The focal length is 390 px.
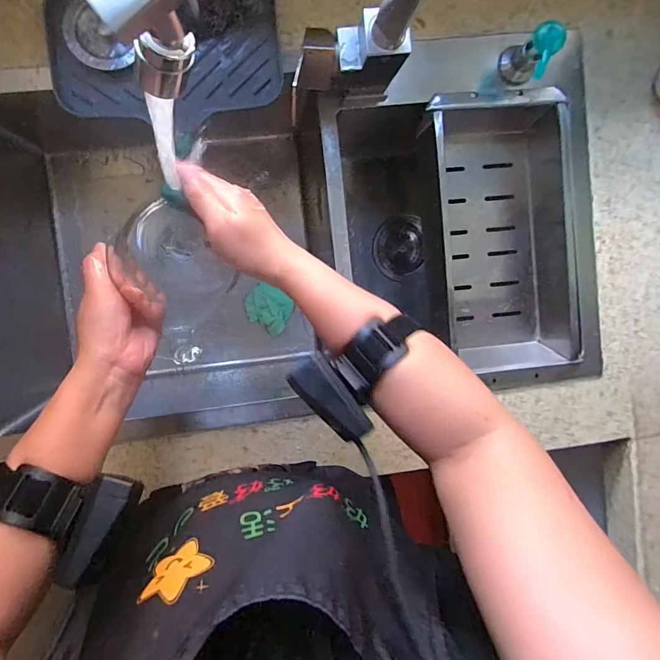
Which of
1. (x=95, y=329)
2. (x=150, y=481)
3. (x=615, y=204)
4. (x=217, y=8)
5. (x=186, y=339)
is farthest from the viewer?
(x=186, y=339)

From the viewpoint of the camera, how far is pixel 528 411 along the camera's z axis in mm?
529

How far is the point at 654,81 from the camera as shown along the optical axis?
0.502m

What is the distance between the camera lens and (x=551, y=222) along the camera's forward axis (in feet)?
1.706

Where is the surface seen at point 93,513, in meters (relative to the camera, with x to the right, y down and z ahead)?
(-0.170, 0.129, 0.278)

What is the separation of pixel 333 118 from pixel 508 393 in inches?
15.48

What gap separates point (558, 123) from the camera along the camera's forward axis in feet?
1.604

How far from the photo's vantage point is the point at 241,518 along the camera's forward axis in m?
0.302

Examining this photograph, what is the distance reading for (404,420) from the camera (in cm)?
29.3

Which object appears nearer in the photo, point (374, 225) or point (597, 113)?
point (597, 113)

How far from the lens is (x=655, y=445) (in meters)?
0.570

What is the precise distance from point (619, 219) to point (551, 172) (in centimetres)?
10.3

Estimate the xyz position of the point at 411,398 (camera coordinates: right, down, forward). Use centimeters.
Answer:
(5.5, 4.5, 28.7)

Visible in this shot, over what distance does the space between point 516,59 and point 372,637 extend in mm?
547

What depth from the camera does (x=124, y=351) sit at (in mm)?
315

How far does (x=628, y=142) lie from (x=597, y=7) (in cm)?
16.7

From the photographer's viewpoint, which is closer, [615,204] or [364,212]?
[615,204]

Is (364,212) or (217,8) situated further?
(364,212)

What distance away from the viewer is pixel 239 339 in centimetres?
64.8

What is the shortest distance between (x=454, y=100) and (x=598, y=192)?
0.218 metres

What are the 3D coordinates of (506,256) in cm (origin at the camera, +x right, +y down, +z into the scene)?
(24.0, -10.6, 56.5)

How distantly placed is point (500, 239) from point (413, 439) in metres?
0.376

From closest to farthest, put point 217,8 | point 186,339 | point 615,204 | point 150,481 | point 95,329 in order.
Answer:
point 95,329 < point 217,8 < point 150,481 < point 615,204 < point 186,339
